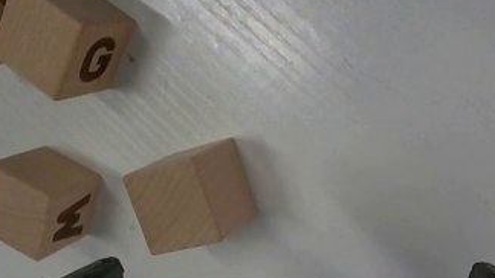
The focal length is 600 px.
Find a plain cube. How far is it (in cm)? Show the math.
Pixel: (193, 196)
Endpoints: (138, 217), (250, 180)
Apparent size = sqrt((250 - 138)**2 + (217 - 180)**2) = 118 px
Physical size ~ 4.1 cm
Distance = focal length * physical size / apparent size = 600 * 4.1 / 118 = 20.8 cm
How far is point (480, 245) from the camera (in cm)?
19.9
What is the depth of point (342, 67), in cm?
19.6
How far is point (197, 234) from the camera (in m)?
0.199
